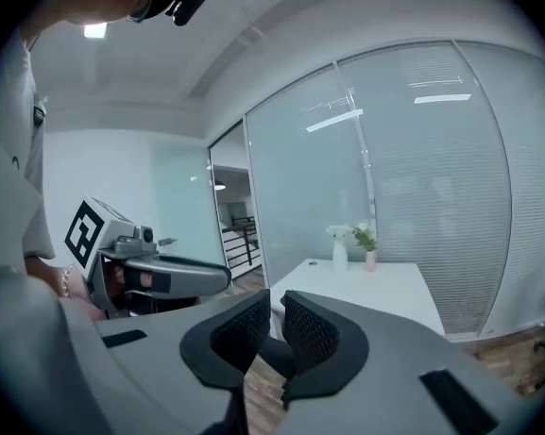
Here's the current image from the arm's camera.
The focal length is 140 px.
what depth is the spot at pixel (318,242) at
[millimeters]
1099 mm
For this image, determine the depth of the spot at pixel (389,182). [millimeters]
734 mm
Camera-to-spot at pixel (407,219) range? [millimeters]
684 mm
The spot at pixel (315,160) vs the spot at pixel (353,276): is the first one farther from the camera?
yes
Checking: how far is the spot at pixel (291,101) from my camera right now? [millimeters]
1059 mm
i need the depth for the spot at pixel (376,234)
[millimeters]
820 mm
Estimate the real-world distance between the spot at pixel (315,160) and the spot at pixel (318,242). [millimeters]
641 mm
